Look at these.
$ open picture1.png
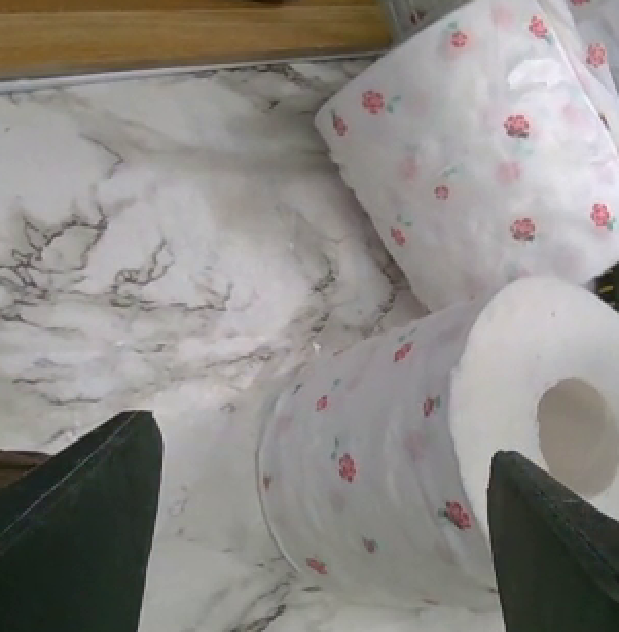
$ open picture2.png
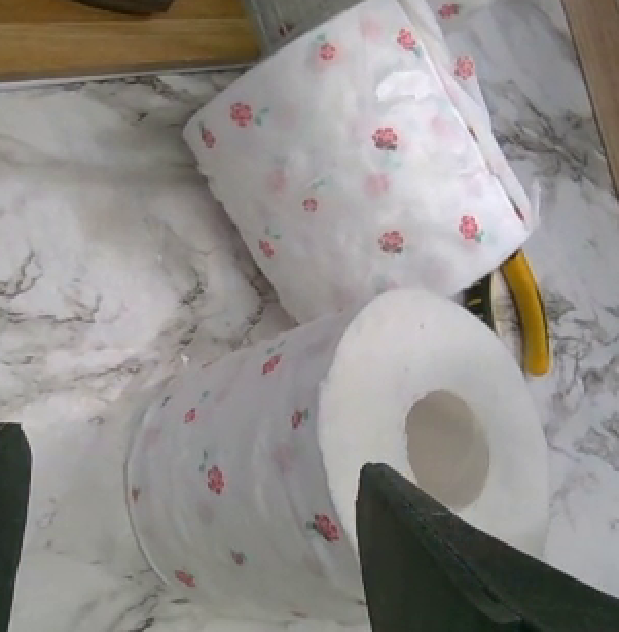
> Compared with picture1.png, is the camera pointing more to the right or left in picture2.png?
right
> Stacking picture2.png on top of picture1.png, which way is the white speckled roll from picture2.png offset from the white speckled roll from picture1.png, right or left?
left
